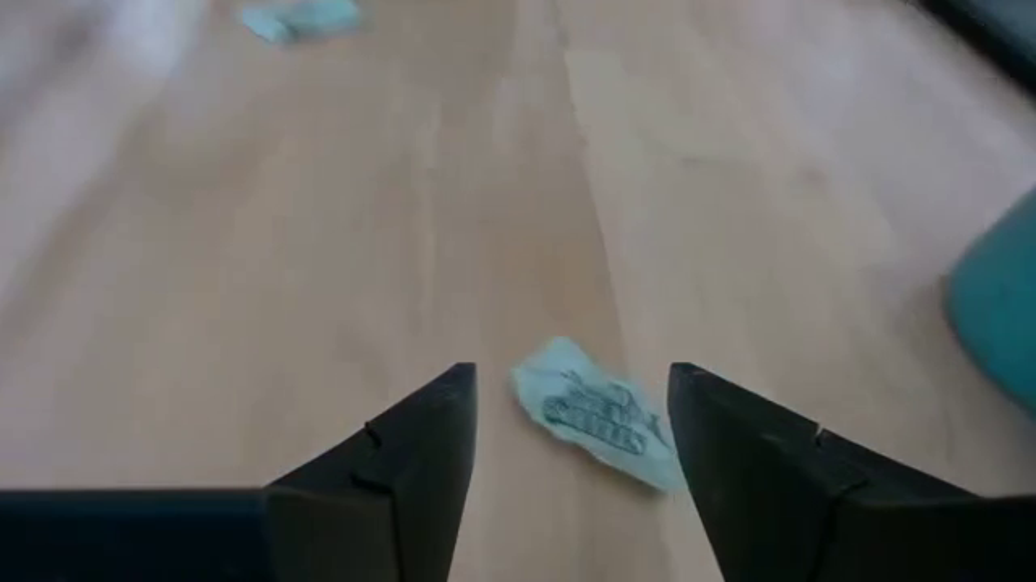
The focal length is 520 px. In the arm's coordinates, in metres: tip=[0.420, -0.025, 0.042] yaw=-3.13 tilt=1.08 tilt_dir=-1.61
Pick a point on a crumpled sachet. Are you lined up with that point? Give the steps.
Crumpled sachet: pixel (593, 413)
Spot straight below the gripper: (540, 473)
Gap right in the image ≈ 0.015 m
Gap up in the image ≈ 0.017 m
Image right, in the arm's axes = (cos(yaw), sin(yaw)) = (cos(-3.13), sin(-3.13)) = (-1.000, -0.012)
Image up, in the arm's axes = (-sin(yaw), cos(yaw)) = (0.012, -1.000)
Move = gap right × image right + gap up × image up = 0.015 × (-1.000, -0.012) + 0.017 × (0.012, -1.000) = (-0.015, -0.017) m
Target = tip + move = (0.420, -0.025) + (-0.015, -0.017) = (0.405, -0.042) m
Length of the move = √((-0.015)² + (-0.017)²) = 0.023 m
Lined up (within 0.02 m)? 0.023 ≥ 0.02, so no
